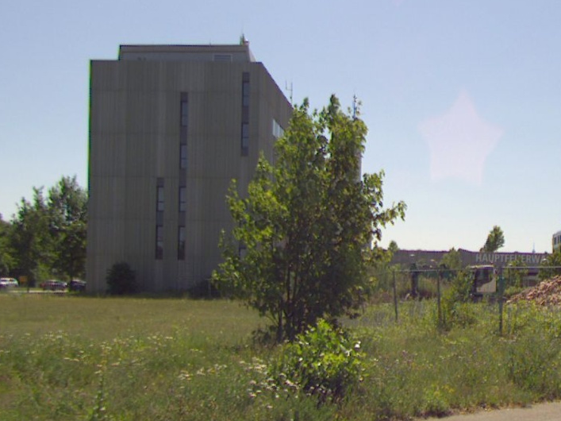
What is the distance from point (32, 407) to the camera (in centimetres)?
813

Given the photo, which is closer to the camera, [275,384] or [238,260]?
[275,384]

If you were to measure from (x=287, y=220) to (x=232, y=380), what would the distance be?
861 cm

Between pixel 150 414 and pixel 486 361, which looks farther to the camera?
pixel 486 361

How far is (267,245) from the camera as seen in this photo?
17.0 meters

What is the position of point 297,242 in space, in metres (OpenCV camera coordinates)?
(0.40, 0.64, 16.61)

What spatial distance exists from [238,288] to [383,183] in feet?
12.4

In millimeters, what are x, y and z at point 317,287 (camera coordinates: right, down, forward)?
(774, 1508, 16205)

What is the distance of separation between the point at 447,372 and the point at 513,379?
0.94 m

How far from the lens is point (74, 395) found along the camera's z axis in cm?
868

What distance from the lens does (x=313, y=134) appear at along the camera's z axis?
16.7 metres

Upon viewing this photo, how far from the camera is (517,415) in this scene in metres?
8.81

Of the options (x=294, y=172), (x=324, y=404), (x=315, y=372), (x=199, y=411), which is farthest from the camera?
(x=294, y=172)

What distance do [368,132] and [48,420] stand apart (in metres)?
11.3

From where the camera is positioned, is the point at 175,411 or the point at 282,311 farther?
the point at 282,311

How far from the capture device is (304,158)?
1638 centimetres

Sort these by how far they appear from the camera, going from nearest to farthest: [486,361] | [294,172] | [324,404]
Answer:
1. [324,404]
2. [486,361]
3. [294,172]

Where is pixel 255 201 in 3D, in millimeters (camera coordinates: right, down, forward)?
(-465, -172, 16376)

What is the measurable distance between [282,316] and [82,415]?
29.0ft

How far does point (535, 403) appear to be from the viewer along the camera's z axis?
9.81 meters

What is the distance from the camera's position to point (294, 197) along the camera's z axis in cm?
1596

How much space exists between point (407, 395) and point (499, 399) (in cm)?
146

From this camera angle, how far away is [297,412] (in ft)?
26.8
